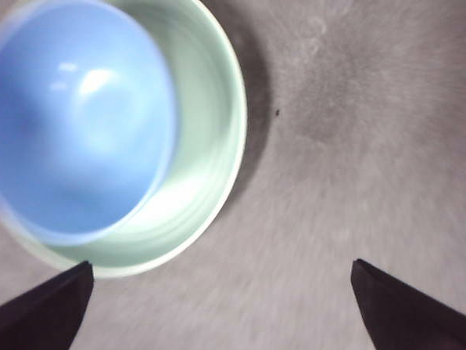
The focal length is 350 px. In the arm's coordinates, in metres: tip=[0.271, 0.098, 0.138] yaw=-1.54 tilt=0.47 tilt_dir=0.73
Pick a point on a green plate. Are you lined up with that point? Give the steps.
Green plate: pixel (195, 46)
Going straight down, the gripper lands at: (275, 229)
Error right in the image: about -0.054 m
Error up in the image: about 0.123 m
Image right, in the arm's axes = (cos(yaw), sin(yaw)) = (cos(-1.54), sin(-1.54)) = (0.031, -1.000)
Image up, in the arm's axes = (-sin(yaw), cos(yaw)) = (1.000, 0.031)
Move = error right * image right + error up * image up = -0.054 * (0.031, -1.000) + 0.123 * (1.000, 0.031) = (0.121, 0.058) m
Goal = tip + move = (0.271, 0.098) + (0.121, 0.058) = (0.392, 0.156) m
Distance to move = sqrt(0.121^2 + 0.058^2) = 0.134 m
Lined up (within 0.02 m)? 0.134 >= 0.02, so no
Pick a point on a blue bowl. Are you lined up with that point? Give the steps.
Blue bowl: pixel (76, 117)
Going straight down, the gripper lands at: (275, 229)
Error right in the image: about -0.147 m
Error up in the image: about 0.078 m
Image right, in the arm's axes = (cos(yaw), sin(yaw)) = (cos(-1.54), sin(-1.54)) = (0.031, -1.000)
Image up, in the arm's axes = (-sin(yaw), cos(yaw)) = (1.000, 0.031)
Move = error right * image right + error up * image up = -0.147 * (0.031, -1.000) + 0.078 * (1.000, 0.031) = (0.073, 0.149) m
Goal = tip + move = (0.271, 0.098) + (0.073, 0.149) = (0.344, 0.247) m
Distance to move = sqrt(0.073^2 + 0.149^2) = 0.166 m
Lined up (within 0.02 m)? 0.166 >= 0.02, so no
